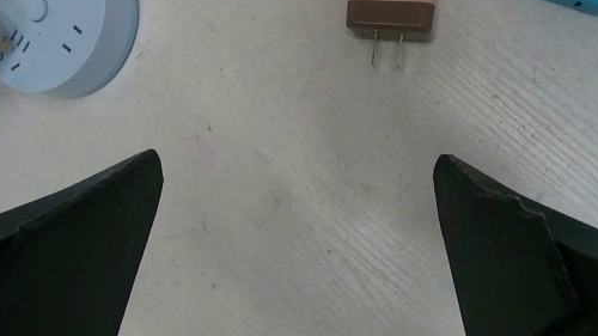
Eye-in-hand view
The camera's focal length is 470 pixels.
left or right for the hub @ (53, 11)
left

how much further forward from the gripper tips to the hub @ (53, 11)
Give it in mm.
138 mm

